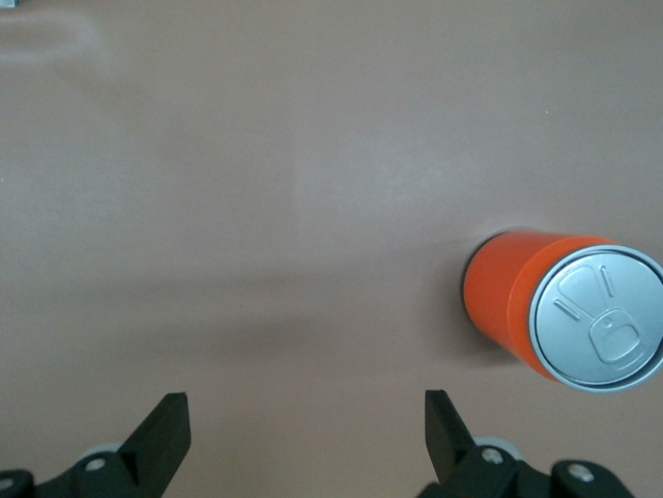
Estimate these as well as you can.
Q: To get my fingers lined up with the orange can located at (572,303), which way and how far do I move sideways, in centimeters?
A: right by 27.4
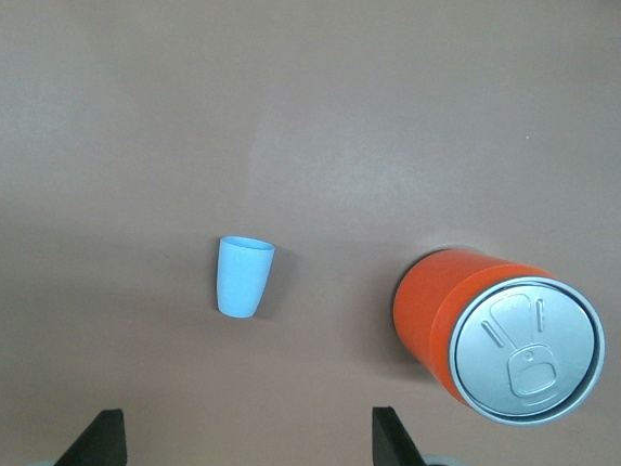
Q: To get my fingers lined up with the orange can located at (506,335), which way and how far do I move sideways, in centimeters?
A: right by 25.8
